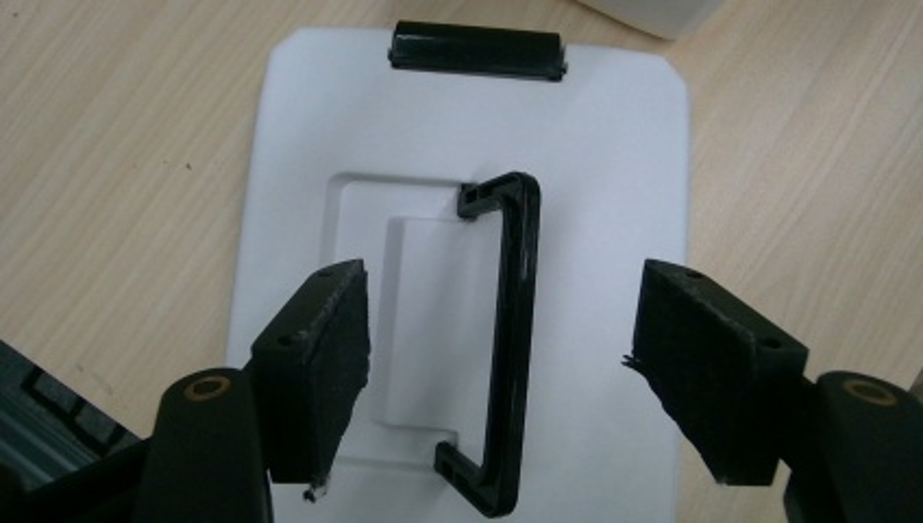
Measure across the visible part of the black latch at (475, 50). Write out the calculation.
True span: about 6.8 cm
Edges: (393, 44), (562, 57)
Span in pixels = sqrt((562 - 393)^2 + (57 - 44)^2) = 169 px
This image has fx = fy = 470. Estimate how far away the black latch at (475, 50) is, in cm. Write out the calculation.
Distance from the camera = focal length * true span / span in pixels = 470 * 6.8 / 169 = 18.9 cm
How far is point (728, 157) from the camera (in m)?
0.213
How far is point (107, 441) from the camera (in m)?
0.893
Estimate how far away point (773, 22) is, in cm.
21.7
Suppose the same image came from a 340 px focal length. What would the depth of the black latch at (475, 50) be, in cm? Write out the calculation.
Distance from the camera = focal length * true span / span in pixels = 340 * 6.8 / 169 = 13.7 cm
